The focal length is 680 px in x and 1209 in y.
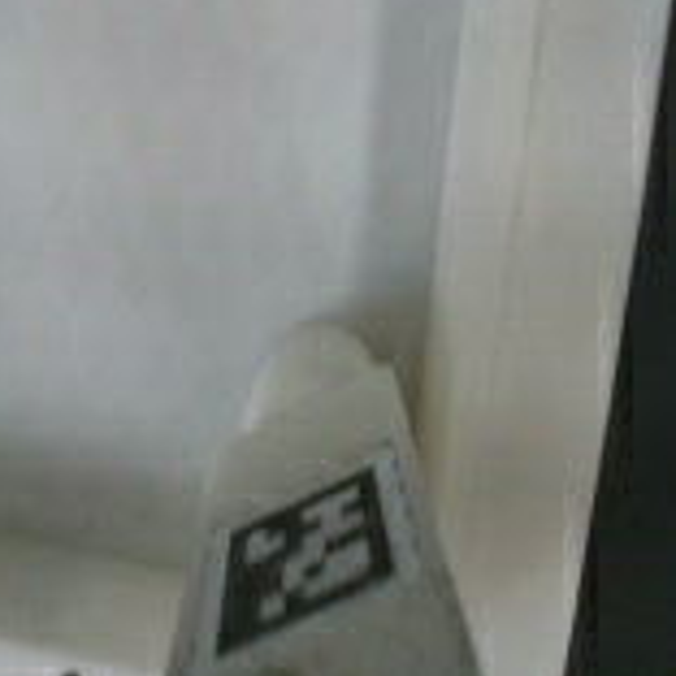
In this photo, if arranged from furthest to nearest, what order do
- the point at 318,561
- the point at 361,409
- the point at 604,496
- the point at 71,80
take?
the point at 604,496 > the point at 71,80 > the point at 361,409 > the point at 318,561

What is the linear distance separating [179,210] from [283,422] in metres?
0.04

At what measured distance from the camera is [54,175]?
133 millimetres

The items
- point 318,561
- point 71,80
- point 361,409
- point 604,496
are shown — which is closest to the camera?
point 318,561

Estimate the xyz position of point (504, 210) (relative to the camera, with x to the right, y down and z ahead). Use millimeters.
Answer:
(27, -12, 113)

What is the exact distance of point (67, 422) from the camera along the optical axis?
0.14 m

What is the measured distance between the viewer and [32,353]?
0.14 m

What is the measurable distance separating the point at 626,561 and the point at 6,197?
138 millimetres

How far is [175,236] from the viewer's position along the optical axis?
13.6 centimetres

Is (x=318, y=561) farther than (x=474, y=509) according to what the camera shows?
No

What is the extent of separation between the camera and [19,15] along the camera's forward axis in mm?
129

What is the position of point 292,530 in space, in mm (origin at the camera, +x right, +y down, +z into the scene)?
(-6, 13, 84)

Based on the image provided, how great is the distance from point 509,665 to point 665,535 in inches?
2.06

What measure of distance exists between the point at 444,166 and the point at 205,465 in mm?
60

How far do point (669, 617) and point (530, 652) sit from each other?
53mm

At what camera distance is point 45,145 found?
0.13 meters

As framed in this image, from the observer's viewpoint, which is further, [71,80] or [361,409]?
[71,80]

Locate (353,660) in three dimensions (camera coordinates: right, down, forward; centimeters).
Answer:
(0.1, 1.7, 6.3)

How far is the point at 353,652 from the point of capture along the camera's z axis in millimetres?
64

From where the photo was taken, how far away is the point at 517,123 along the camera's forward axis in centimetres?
11.1

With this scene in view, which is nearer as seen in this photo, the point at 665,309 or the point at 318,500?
the point at 318,500

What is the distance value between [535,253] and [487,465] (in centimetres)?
2.2

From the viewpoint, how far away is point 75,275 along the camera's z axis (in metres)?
0.14
